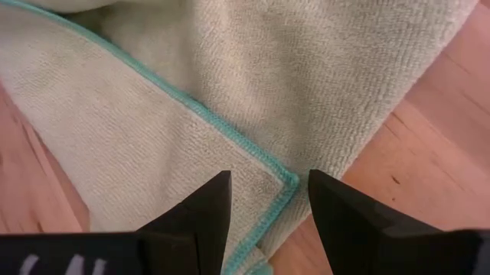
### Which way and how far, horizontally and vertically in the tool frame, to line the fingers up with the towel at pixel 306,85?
1.8cm to the right; 3.7cm up

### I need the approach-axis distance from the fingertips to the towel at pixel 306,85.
about 2.9cm

